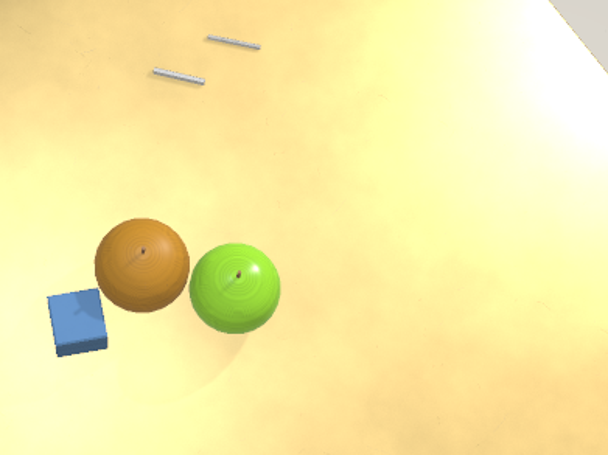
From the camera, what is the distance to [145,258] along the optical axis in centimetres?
103.5

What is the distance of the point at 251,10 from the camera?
1.166m

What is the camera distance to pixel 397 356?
1.096 m

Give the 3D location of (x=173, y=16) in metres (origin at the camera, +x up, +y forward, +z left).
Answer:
(0.155, 1.157, 0.096)

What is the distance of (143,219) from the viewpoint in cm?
105.6

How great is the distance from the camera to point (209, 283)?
1.042 m

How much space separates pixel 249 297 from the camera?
104.0cm

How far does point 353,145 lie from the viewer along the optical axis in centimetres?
114.2

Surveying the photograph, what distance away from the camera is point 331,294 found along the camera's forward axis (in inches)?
43.47

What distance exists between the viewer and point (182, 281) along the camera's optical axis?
1053 millimetres
